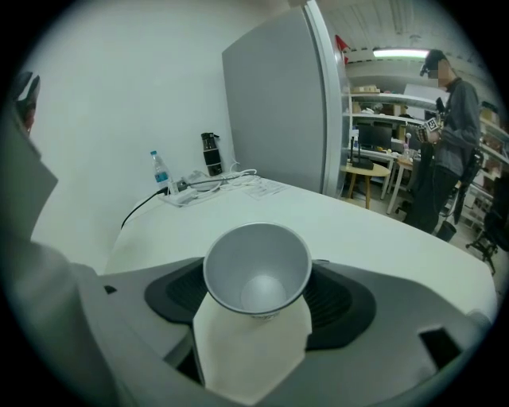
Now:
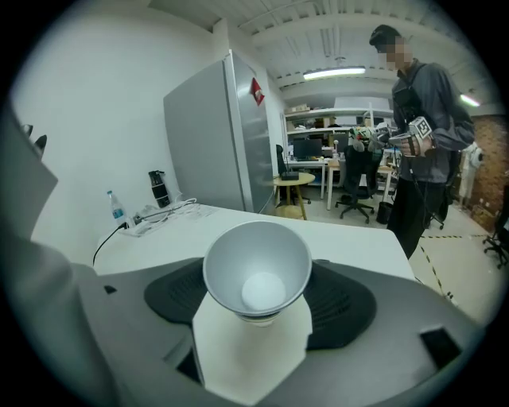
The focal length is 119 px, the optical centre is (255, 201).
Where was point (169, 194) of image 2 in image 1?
[223, 162]
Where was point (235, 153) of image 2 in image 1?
[325, 115]
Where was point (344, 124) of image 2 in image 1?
[415, 116]
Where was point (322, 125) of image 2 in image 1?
[392, 113]
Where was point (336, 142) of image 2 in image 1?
[408, 136]
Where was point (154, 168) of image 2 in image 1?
[208, 130]
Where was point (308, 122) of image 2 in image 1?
[376, 107]
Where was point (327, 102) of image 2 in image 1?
[397, 88]
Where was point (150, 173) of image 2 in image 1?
[203, 135]
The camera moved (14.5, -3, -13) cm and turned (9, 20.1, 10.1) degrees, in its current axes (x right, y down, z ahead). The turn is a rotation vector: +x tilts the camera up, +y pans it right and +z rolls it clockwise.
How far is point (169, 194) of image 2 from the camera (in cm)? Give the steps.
Match in image 1: (223, 162)
Lens distortion: too large to triangulate
Depth by eye ≈ 79.0 cm
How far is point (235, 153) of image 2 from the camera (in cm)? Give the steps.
Match in image 1: (325, 115)
Lens distortion: too large to triangulate
Depth by eye ≈ 53.4 cm
